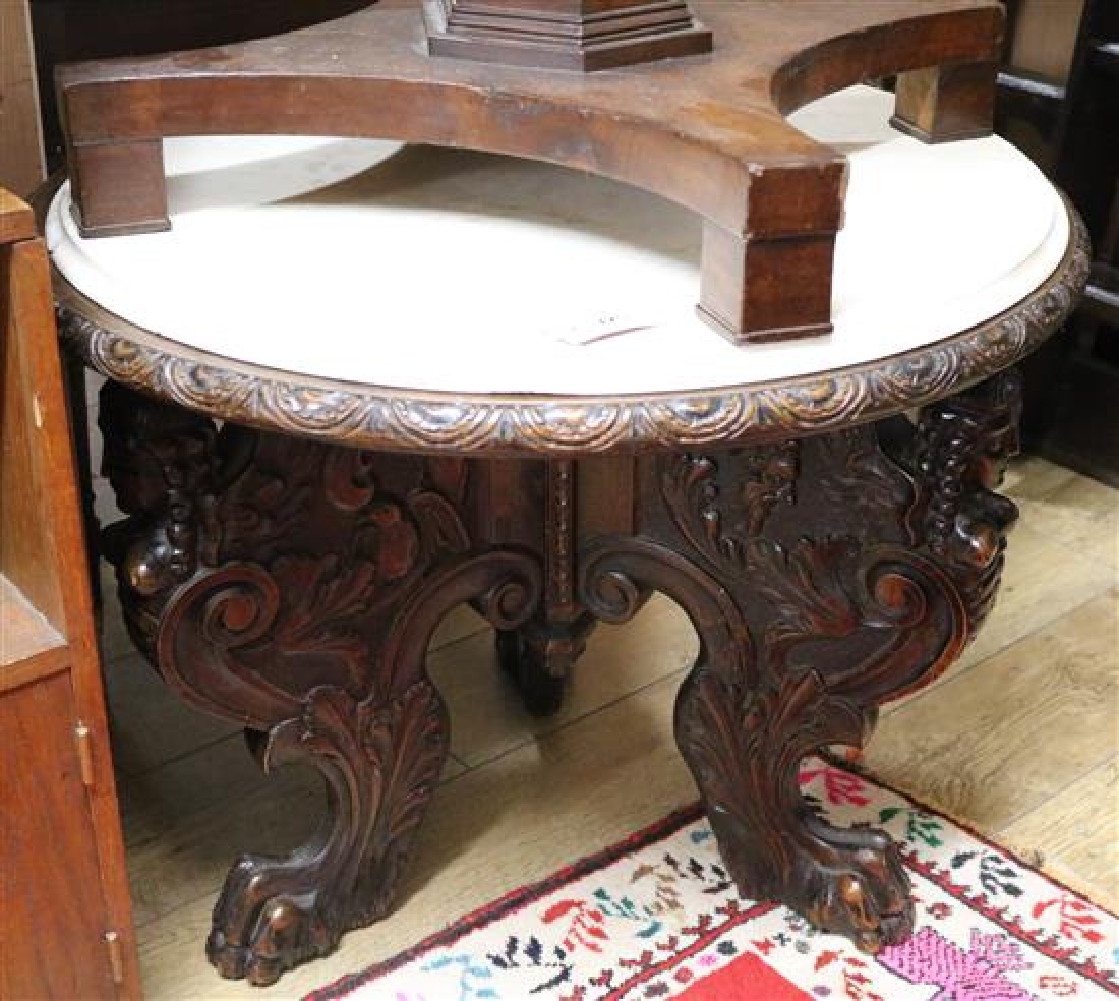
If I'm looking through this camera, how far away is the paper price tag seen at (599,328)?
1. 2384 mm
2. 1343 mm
1
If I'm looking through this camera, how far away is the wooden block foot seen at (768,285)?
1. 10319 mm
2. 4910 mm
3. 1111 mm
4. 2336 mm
4
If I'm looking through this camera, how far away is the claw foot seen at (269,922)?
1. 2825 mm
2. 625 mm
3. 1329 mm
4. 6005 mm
1
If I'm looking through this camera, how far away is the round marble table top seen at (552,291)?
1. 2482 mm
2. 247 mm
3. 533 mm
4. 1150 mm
1
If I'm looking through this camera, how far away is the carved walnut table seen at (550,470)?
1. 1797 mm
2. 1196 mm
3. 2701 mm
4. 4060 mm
3
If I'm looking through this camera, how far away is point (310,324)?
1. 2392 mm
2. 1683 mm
1
